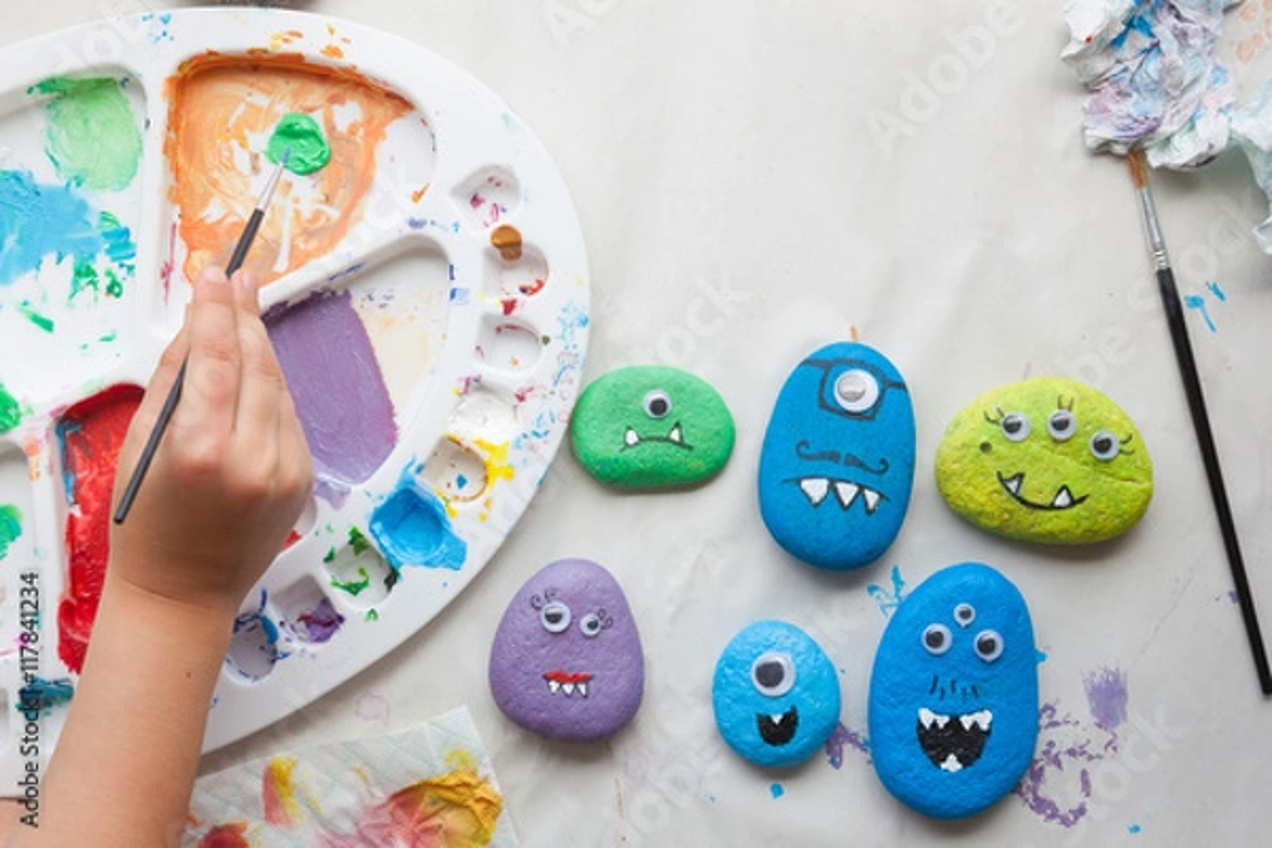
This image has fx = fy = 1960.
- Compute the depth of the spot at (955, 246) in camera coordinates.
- 63.7 centimetres
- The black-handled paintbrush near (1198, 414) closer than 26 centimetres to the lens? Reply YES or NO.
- NO
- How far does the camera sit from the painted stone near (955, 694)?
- 61.2 centimetres
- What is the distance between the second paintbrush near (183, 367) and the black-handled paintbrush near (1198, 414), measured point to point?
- 31.8 centimetres
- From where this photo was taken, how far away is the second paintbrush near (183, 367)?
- 55.6 centimetres
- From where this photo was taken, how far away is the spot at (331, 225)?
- 62.5 centimetres
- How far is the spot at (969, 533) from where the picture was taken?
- 63.1 centimetres
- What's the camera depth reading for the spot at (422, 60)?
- 62.3 centimetres
